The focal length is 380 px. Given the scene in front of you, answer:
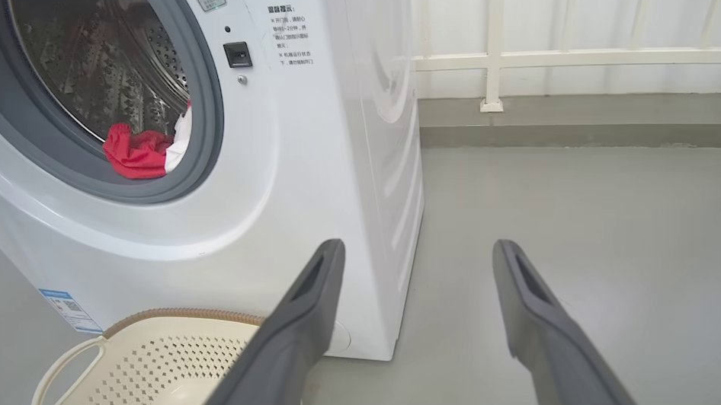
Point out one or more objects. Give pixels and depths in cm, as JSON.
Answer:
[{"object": "white railing", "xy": [606, 56], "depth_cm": 113.3}]

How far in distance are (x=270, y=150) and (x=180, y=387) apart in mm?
472

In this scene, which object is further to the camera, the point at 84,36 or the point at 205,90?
the point at 84,36

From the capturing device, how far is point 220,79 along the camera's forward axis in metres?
0.401

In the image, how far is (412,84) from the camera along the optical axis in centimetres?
74.5

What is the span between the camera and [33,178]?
55.6 centimetres

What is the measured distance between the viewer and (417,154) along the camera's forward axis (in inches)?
32.59

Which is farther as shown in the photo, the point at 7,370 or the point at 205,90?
the point at 7,370

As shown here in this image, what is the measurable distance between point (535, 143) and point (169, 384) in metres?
1.152

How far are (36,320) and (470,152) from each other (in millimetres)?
1198

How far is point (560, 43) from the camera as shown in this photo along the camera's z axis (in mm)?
1223

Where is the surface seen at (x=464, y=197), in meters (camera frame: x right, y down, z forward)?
(0.284, -0.013, 1.002)

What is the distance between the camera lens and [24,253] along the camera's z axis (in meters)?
0.636

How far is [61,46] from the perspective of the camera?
691 millimetres

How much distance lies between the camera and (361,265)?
18.61 inches

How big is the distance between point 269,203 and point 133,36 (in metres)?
0.623

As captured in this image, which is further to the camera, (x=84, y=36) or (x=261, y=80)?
(x=84, y=36)

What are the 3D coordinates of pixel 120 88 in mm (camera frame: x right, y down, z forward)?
(-465, -220, 787)
